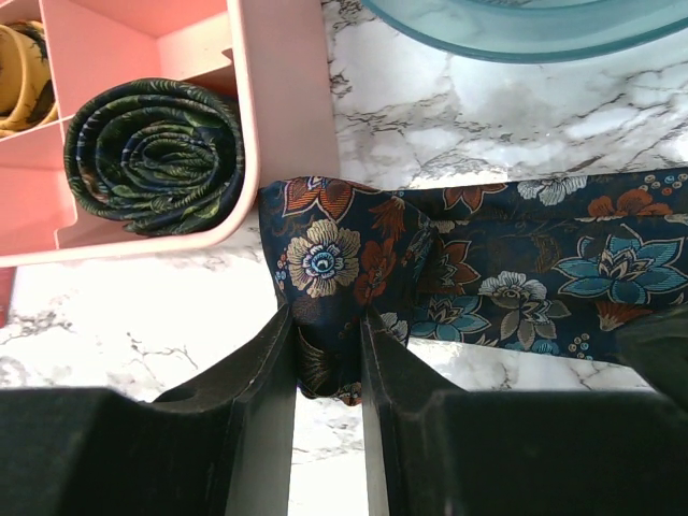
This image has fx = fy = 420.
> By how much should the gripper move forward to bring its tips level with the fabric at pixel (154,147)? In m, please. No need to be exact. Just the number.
0.08
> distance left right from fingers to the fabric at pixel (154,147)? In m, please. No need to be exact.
left 0.08
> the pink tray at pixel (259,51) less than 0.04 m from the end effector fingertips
no
